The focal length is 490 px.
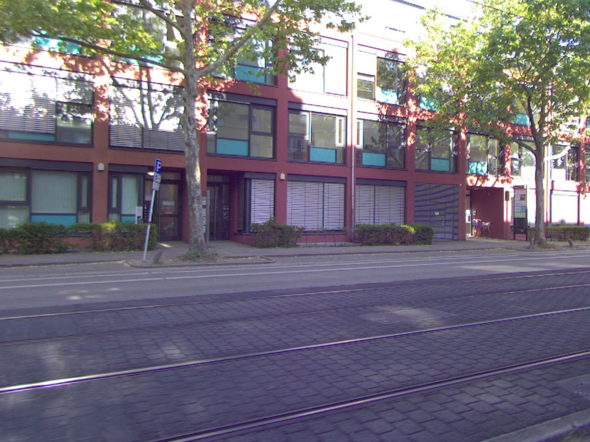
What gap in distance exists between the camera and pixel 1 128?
57.7 ft

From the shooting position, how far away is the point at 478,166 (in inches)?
1104

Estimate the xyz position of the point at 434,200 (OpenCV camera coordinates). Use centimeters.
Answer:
(768, -109, 2630)

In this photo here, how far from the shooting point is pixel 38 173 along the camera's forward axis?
18.1 m

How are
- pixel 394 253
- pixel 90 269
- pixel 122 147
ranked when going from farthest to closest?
pixel 122 147 > pixel 394 253 > pixel 90 269

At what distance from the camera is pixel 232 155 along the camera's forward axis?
21.0m

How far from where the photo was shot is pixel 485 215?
29.6 meters

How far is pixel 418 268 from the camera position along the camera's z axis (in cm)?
1243

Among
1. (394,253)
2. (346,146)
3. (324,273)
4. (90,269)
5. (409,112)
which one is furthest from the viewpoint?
(409,112)

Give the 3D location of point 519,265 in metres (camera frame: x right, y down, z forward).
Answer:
(6.07, 1.16, 12.83)

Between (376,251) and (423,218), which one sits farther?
(423,218)

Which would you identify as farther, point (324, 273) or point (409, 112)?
point (409, 112)

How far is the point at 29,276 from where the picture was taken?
1098 cm

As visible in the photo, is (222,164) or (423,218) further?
(423,218)

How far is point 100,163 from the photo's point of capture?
733 inches

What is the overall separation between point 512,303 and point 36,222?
14.9 metres

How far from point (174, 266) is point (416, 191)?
16.1 metres

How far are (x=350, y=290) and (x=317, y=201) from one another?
15117 mm

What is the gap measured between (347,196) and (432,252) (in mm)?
6369

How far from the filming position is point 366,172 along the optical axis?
24.2m

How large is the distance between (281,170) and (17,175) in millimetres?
10127

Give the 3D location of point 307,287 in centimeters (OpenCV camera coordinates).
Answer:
(23, 112, 851)

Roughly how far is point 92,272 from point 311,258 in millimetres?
6690
